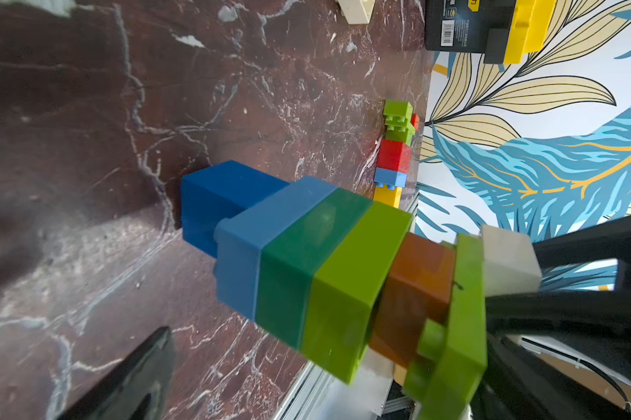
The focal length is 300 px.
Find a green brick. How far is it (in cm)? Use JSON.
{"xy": [295, 255], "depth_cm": 9.4}
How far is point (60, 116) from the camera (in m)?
0.10
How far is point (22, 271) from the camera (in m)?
0.10
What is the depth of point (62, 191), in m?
0.10
